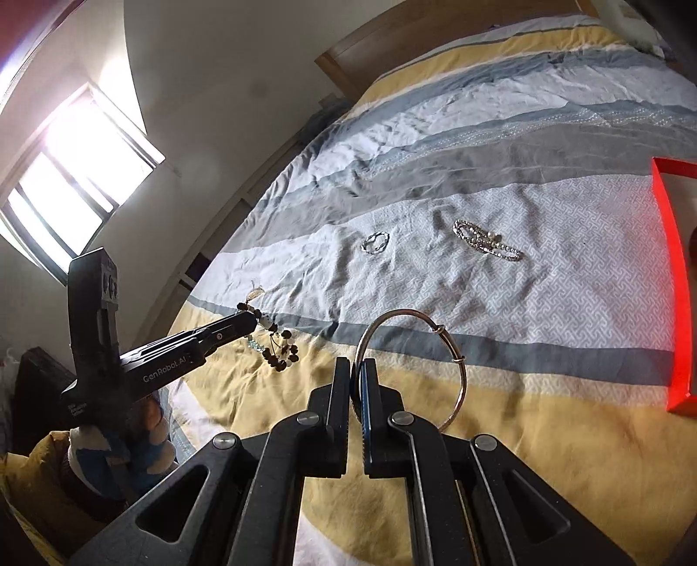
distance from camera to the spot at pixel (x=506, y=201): 23.9cm
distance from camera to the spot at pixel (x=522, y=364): 15.6cm
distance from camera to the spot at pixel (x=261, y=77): 140.7cm
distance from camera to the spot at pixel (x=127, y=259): 106.6cm
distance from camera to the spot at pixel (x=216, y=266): 81.2cm
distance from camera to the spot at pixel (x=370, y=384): 9.9cm
